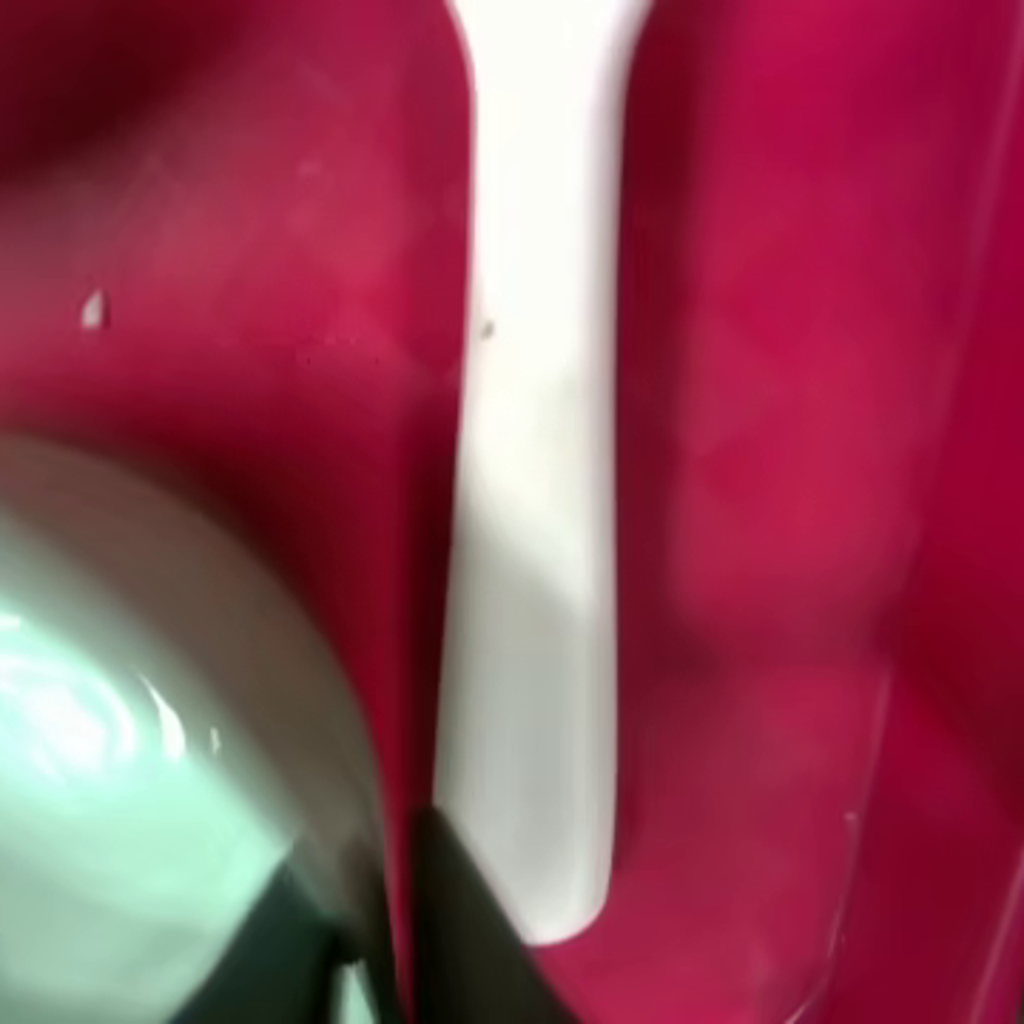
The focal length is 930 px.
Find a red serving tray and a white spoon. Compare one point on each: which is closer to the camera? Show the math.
Red serving tray: at (957, 189), depth ≈ 8.0 cm
White spoon: at (527, 763), depth ≈ 10.5 cm
Compare the depths: 8.0 < 10.5
Closer to the camera: red serving tray
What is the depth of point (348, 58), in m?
0.087
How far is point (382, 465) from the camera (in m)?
0.103
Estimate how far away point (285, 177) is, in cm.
9.3
